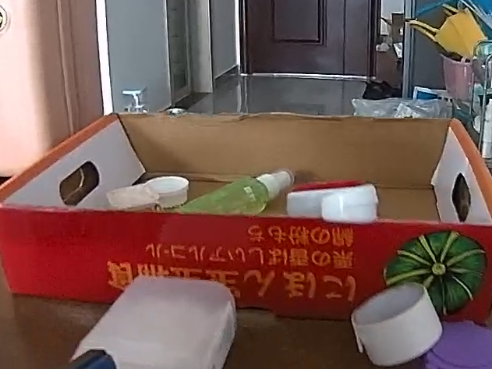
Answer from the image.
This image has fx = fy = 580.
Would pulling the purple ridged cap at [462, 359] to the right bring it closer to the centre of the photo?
no
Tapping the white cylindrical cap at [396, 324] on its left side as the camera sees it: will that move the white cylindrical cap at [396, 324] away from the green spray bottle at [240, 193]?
yes
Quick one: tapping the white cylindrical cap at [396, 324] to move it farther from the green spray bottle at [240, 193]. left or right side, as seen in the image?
left
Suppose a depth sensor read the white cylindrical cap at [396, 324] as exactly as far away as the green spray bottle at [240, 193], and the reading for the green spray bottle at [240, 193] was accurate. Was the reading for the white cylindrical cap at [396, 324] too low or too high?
too high
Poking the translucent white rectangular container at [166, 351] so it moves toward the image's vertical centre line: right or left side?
left
